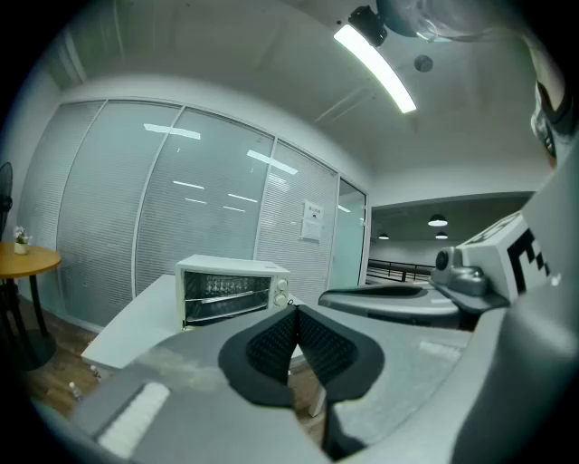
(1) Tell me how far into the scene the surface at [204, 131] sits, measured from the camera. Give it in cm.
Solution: I'd say 100.4cm.
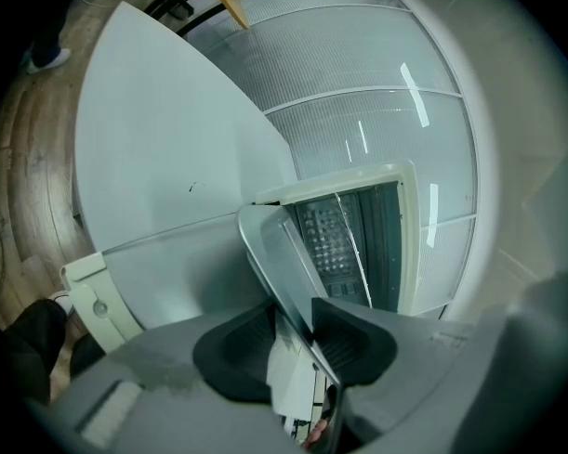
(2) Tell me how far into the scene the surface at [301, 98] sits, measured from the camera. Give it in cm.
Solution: I'd say 75.6cm.
